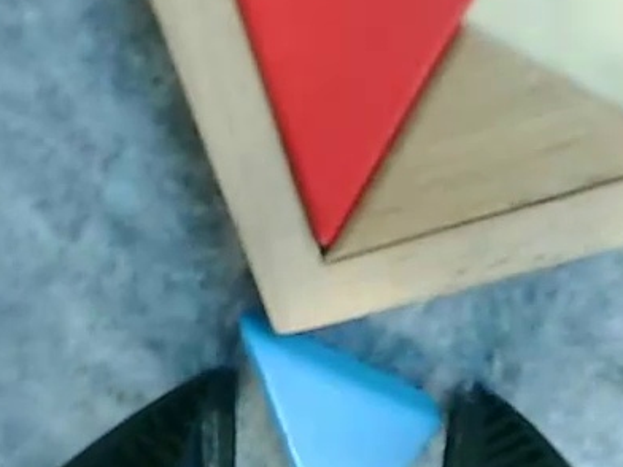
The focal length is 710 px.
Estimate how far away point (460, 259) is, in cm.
9.8
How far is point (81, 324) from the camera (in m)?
0.113
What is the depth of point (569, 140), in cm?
9.0
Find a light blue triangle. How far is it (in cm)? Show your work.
Location: (355, 426)
Endpoints: (286, 441), (416, 389)
Size in the image = √((416 - 286)² + (441 - 389)²) = 140 px
Actual size ≈ 2.3 cm
Depth = focal length · actual size / size in the image = 710 · 2.3 / 140 = 11.7 cm
